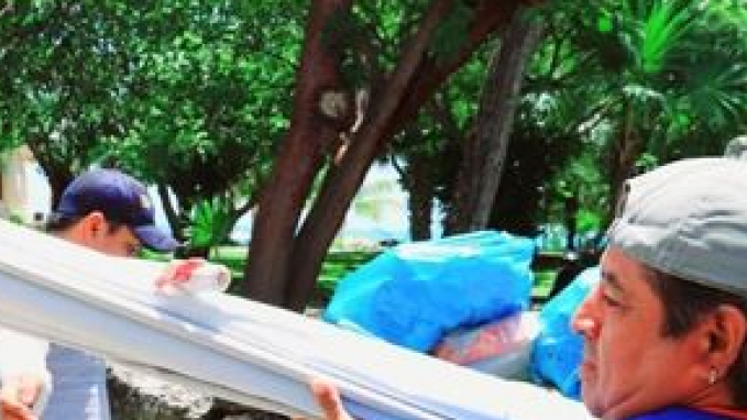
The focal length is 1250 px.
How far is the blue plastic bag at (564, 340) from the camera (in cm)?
248.2
